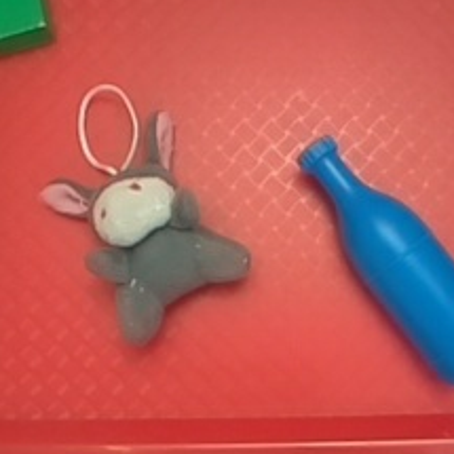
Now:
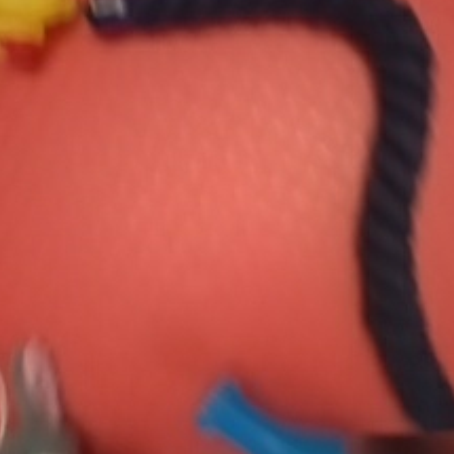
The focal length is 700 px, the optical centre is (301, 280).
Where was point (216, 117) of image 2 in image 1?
out of view
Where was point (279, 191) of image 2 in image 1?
[366, 58]
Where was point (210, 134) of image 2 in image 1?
[327, 8]
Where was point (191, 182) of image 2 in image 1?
[306, 37]
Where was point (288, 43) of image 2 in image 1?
out of view
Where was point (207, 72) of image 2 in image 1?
out of view
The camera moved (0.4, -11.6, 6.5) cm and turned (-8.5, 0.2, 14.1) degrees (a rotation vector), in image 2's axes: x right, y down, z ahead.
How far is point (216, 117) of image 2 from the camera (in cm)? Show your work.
Same point in image 1: out of view, so can't triangulate
Depth by eye ≈ 21.7 cm
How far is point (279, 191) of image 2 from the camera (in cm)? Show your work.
Same point in image 1: (366, 58)
Lens distortion: small
Corrected for the turn = (366, 58) rotated by (8.5, -0.2, -14.1) degrees = (295, -71)
Parallax in y = -71 - 191 = -262 px
Pixels from centre = -71 - 280 = -351 px
Depth = (focal length · move down - pixels from centre · move ahead) / parallax = (700 · (-11.6) - (-351) · 6.5) / (-262) = (-8120 - (-2281.5)) / (-262) = -5838.5 / (-262) = 22.3 cm
